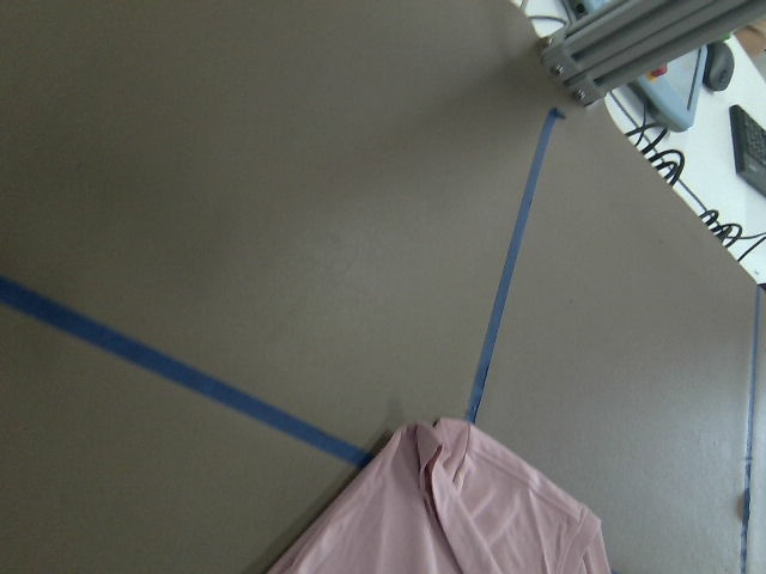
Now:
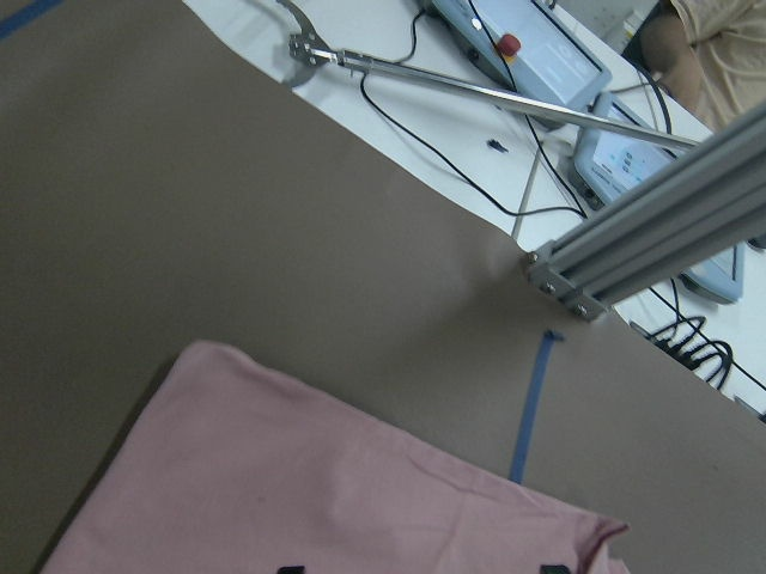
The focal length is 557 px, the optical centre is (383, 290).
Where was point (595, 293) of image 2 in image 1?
[596, 78]
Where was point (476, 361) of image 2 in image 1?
[498, 122]
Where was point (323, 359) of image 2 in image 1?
[384, 95]
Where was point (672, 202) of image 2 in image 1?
out of view
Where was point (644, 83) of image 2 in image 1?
out of view
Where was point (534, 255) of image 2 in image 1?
[548, 39]
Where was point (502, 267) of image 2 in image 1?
[520, 48]
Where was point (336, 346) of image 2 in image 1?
[394, 87]
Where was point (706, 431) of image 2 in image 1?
[658, 212]
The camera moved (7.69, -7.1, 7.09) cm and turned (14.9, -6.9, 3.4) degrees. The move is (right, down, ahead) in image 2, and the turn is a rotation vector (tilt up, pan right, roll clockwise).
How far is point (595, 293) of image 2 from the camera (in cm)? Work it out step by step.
Match in image 1: (596, 78)
Lens distortion: small
With the camera's turn undone = (596, 78) rotated by (-14.9, 6.9, -3.4) degrees = (651, 212)
Parallax in y = 212 - 293 = -81 px
Pixels from centre = 212 - 290 = -78 px
Depth = (focal length × move down - pixels from centre × move ahead) / parallax = (557 × (-7.1) - (-78) × 7.09) / (-81) = (-3954.7 - (-553.02)) / (-81) = -3401.68 / (-81) = 42.0 cm
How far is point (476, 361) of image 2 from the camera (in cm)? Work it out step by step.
Match in image 1: (498, 122)
Lens distortion: small
With the camera's turn undone = (498, 122) rotated by (-14.9, 6.9, -3.4) degrees = (558, 261)
Parallax in y = 261 - 361 = -100 px
Pixels from centre = 261 - 290 = -29 px
Depth = (focal length × move down - pixels from centre × move ahead) / parallax = (557 × (-7.1) - (-29) × 7.09) / (-100) = (-3954.7 - (-205.61)) / (-100) = -3749.09 / (-100) = 37.5 cm
